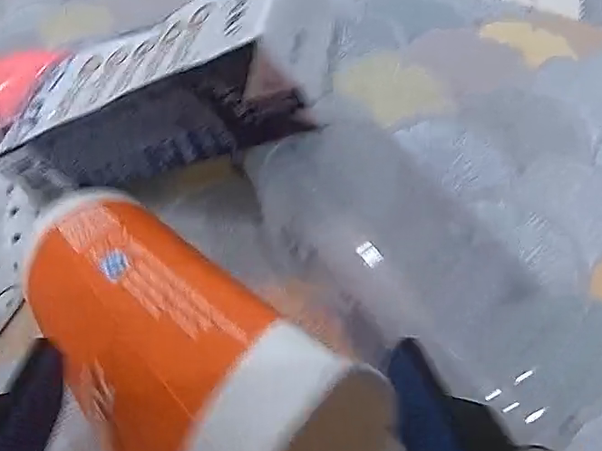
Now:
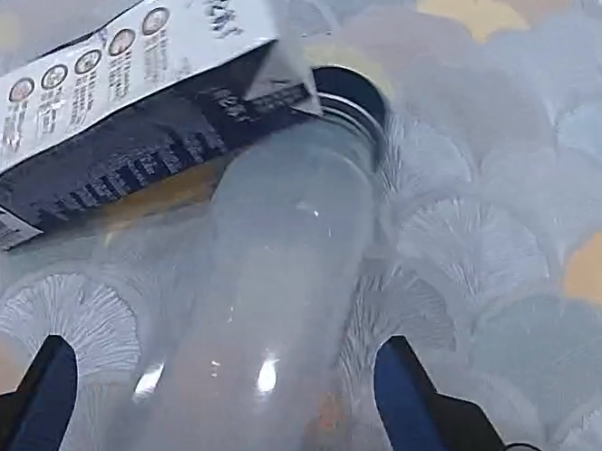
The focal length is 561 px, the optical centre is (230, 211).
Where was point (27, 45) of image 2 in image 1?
[117, 36]
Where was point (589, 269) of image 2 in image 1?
out of view
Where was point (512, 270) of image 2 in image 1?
[542, 269]
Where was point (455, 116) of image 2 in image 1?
[502, 130]
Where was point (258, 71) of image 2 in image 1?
moved
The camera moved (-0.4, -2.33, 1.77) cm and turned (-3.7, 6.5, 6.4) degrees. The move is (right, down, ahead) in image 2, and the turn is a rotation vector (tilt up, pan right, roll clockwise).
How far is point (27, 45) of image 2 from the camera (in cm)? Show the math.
In image 1: (117, 36)
Lens distortion: too large to triangulate
Depth by eye ≈ 27.3 cm
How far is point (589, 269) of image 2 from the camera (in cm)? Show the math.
In image 1: out of view, so can't triangulate
Depth by eye ≈ 17.2 cm
